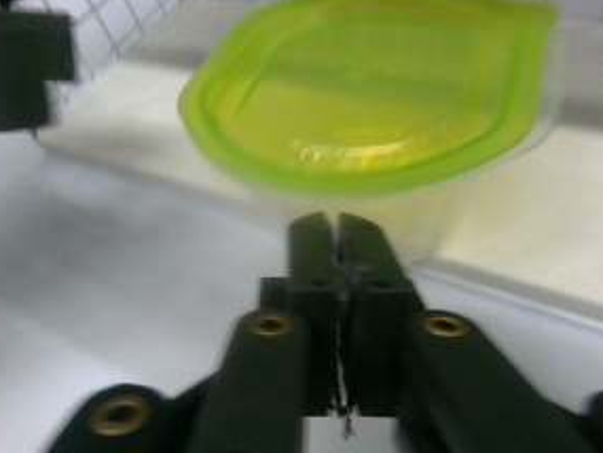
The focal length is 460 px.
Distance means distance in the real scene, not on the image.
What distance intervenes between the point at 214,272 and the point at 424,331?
0.136m

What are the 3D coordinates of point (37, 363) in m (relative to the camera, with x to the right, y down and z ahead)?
(-0.109, 0.056, 0.183)

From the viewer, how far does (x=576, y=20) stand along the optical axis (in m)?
0.230

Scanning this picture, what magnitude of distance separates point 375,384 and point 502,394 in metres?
0.026

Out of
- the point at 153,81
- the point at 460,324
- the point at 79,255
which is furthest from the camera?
the point at 153,81

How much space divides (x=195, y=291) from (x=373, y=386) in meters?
0.124

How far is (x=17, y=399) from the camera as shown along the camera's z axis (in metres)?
0.174

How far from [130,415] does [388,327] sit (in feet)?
0.140

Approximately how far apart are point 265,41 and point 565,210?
0.400 feet

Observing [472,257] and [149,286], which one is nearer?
[472,257]

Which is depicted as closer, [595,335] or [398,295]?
[398,295]

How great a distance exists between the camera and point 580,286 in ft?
0.490

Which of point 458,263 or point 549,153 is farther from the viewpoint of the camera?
point 549,153

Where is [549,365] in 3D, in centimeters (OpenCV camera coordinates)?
(8.0, 4.5, 15.0)

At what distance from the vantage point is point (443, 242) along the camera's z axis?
0.168 meters

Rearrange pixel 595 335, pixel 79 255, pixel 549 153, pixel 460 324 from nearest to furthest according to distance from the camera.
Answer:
pixel 460 324
pixel 595 335
pixel 549 153
pixel 79 255

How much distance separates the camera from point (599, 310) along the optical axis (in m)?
0.147

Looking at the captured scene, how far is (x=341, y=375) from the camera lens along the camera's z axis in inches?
3.22

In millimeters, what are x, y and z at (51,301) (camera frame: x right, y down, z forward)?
(-112, 34, 200)

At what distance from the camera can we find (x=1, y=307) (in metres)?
0.203

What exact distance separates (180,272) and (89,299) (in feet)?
0.139

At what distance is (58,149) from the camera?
0.829 ft

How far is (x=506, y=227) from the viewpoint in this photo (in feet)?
0.549
